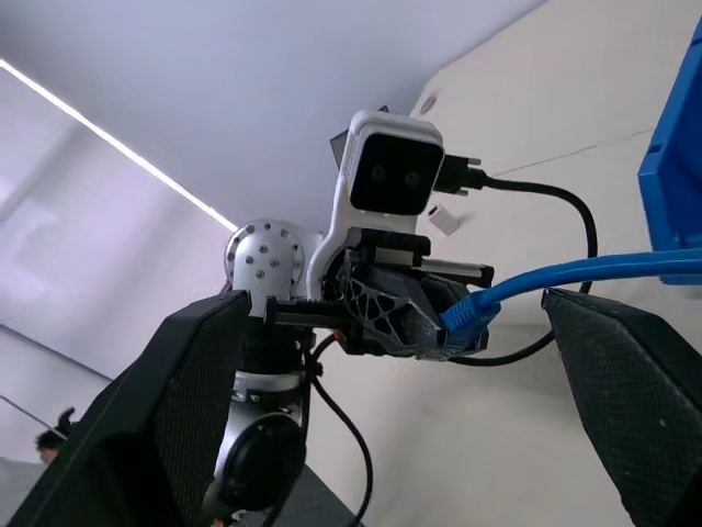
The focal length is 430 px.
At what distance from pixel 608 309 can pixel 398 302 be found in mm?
73

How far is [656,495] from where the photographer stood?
6.6 cm

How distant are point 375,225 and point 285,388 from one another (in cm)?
13.4

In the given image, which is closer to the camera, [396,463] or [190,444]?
[190,444]

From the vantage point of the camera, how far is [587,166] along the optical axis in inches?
14.73

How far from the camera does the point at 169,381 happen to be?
0.205 feet

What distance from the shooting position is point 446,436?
33.3cm

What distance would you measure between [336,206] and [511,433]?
0.200 metres

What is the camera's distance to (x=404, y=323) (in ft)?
0.468

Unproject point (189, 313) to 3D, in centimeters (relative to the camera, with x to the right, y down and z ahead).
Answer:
(-2.9, 0.9, 8.0)

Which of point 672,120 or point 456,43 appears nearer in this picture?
point 672,120

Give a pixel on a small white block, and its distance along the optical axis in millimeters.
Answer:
(444, 219), 506 millimeters

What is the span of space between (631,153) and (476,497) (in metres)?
0.287

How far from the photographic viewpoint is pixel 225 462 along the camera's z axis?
0.253 metres

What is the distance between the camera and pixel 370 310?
17.2 centimetres

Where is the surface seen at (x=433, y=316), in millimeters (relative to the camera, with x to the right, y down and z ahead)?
(25, 15, 125)

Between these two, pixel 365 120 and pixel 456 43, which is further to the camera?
pixel 456 43

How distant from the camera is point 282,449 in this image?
0.266 metres
